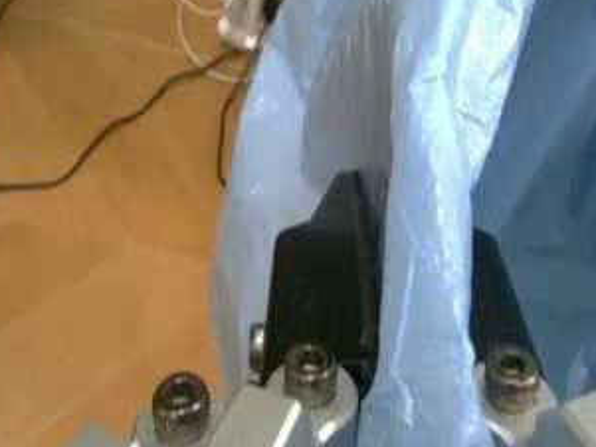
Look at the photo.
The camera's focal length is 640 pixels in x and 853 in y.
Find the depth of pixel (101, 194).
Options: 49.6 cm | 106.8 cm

106.8 cm

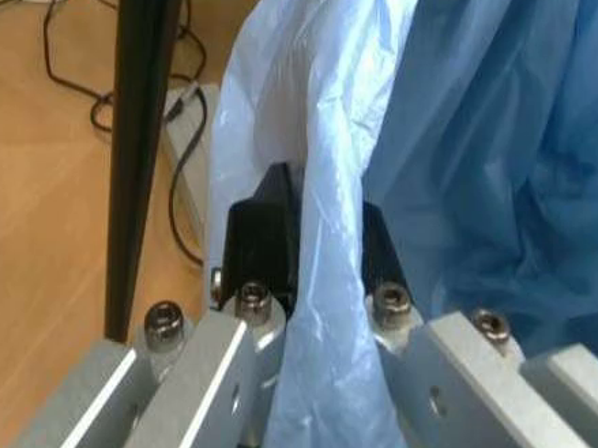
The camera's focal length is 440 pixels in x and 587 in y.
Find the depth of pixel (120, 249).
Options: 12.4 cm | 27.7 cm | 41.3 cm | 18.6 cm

41.3 cm

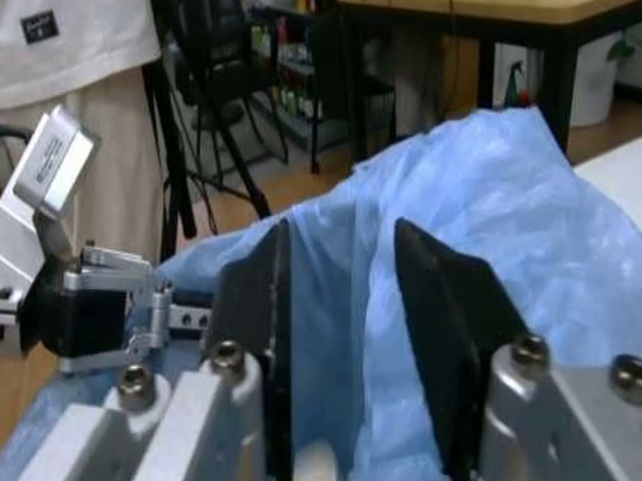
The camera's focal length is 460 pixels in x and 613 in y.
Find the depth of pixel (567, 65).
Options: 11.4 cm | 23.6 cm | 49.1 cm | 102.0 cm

102.0 cm

